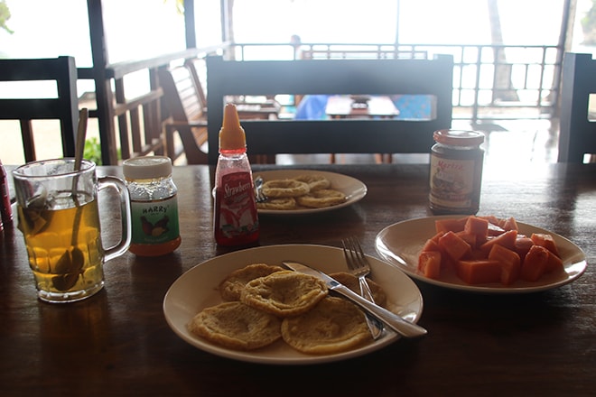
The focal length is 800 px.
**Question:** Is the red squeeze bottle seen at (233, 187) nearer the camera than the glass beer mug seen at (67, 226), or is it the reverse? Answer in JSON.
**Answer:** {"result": "glass beer mug"}

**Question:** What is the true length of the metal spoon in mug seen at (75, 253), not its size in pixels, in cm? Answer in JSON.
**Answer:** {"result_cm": 18.1}

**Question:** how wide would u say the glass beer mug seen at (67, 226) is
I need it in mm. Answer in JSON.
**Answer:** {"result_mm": 108}

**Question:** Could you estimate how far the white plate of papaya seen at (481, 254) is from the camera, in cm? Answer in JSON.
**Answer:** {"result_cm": 82.7}

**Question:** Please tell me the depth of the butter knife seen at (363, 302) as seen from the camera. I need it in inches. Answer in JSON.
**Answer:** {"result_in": 28.9}

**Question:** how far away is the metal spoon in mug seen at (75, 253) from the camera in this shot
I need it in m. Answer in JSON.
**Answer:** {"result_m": 0.793}

